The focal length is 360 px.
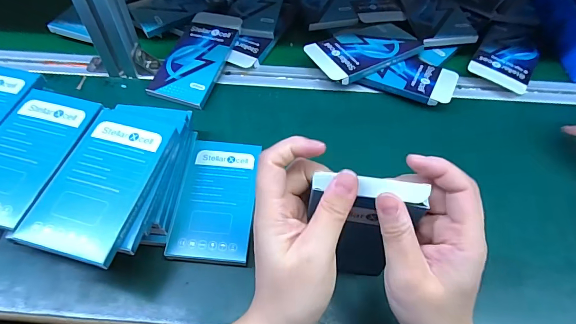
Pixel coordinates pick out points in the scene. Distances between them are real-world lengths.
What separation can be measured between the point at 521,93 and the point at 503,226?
0.662 feet

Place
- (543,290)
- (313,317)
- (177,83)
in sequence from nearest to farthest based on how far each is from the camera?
(313,317) < (543,290) < (177,83)

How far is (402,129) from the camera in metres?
0.45

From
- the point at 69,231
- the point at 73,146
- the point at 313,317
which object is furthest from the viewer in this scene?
the point at 73,146

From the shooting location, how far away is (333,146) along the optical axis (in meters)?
0.44

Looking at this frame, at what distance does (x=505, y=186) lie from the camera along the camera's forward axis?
41.2 centimetres

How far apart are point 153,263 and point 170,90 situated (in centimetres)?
22.1

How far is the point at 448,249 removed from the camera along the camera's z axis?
0.23 m

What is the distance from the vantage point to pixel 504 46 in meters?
0.53

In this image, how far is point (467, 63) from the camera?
1.619 ft

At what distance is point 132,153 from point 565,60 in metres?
0.59

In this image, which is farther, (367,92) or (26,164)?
(367,92)

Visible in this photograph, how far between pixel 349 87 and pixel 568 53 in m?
0.32

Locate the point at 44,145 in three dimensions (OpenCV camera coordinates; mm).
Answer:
(-221, -15, 315)

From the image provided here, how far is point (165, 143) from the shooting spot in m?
0.32

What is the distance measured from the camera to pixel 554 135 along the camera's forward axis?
0.43m

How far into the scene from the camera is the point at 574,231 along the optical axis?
1.241 ft

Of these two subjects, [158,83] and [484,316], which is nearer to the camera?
[484,316]

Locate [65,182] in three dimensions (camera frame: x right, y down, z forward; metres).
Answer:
(-0.190, 0.017, 0.298)

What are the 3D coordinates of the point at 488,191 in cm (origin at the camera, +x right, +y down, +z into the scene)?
(22.3, 3.2, 40.7)

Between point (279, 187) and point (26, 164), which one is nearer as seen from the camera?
point (279, 187)

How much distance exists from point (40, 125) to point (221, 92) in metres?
0.21

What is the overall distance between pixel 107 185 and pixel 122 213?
32mm
